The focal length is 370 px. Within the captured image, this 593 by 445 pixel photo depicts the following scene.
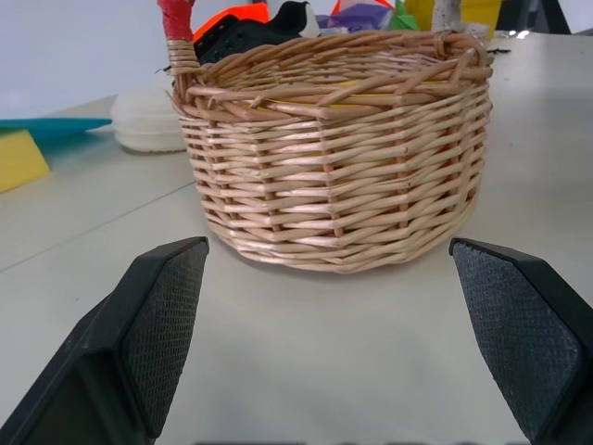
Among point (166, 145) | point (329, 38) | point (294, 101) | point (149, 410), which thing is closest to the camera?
point (149, 410)

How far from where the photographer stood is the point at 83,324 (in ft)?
0.208

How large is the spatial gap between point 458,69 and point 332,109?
68mm

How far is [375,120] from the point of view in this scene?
167 millimetres

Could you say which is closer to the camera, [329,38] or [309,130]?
[309,130]

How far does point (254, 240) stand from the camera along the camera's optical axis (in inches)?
8.56

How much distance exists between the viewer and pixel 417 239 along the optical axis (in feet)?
0.682

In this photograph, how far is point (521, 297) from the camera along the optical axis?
0.072 meters

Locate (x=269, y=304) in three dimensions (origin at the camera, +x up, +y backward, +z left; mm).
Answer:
(-46, -208, 16)

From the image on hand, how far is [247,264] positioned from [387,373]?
0.369ft

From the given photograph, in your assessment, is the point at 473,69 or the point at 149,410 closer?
the point at 149,410

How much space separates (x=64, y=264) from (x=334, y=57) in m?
0.270

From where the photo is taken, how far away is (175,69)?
0.208 m

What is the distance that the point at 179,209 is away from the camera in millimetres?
307

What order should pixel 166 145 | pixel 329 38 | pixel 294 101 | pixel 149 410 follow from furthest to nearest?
pixel 166 145 → pixel 329 38 → pixel 294 101 → pixel 149 410

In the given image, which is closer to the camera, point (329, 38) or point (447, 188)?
point (447, 188)

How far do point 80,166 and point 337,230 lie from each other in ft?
1.159

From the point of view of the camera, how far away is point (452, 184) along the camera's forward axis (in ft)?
0.656

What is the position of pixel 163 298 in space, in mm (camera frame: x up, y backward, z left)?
(-15, -74, 27)

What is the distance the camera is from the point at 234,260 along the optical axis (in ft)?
0.796

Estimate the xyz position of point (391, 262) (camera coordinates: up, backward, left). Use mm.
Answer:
(-22, -206, -53)

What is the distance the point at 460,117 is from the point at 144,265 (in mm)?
171

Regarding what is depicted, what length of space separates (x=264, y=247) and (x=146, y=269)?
13.8 cm
